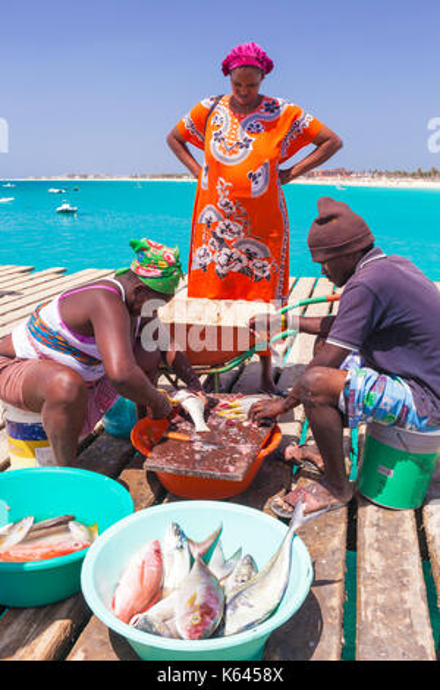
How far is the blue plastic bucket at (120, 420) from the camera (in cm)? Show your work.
Edges: (128, 399), (112, 436)
Real span ≈ 25.5 cm
Apparent span = √((128 − 112)² + (436 − 399)²) = 40 px
Focal length ≈ 500 px
Depth = focal length × real span / apparent span = 500 × 25.5 / 40 = 318.8 cm
